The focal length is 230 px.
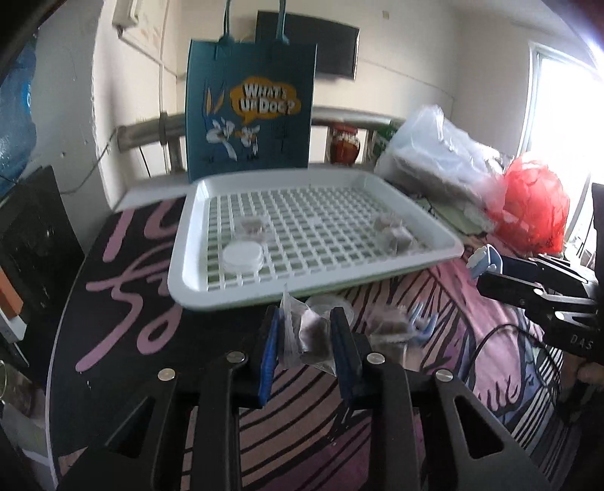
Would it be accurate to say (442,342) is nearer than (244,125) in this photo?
Yes

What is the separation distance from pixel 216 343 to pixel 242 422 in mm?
64

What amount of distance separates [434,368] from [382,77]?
206.0 centimetres

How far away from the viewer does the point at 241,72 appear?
0.330 meters

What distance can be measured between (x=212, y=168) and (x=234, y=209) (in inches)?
7.09

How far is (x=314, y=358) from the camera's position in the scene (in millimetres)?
117

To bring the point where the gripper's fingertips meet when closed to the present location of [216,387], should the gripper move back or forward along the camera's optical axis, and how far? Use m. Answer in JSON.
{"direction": "back", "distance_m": 0.069}

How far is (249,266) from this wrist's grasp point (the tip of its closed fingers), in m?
0.089

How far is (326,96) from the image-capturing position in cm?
141.1

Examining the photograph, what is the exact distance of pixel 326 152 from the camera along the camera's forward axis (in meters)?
0.571

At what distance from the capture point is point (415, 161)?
1.440ft

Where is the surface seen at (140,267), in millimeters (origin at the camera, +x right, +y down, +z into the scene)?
(-179, 16, 209)

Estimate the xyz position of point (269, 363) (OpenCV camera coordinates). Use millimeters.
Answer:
(-13, 43, 84)

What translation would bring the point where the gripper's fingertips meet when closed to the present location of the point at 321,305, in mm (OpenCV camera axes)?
(15, 10, 62)

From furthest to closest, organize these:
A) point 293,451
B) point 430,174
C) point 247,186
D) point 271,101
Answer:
point 430,174
point 271,101
point 247,186
point 293,451

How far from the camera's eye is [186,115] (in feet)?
1.074

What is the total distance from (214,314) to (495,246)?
43.7 centimetres

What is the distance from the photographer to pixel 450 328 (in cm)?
18.2

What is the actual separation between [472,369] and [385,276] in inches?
4.81

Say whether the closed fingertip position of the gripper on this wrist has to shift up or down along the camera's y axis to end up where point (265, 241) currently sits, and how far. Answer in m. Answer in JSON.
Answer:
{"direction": "up", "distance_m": 0.047}

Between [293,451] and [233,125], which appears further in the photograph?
[233,125]

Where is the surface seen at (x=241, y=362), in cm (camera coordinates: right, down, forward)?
(-2.2, 3.9, 7.5)

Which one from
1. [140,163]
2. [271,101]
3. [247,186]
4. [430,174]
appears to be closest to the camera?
[247,186]

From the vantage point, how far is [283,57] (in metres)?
0.331

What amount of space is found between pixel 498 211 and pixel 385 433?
1.619ft

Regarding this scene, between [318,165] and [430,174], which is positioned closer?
[430,174]

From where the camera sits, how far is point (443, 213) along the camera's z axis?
381 millimetres
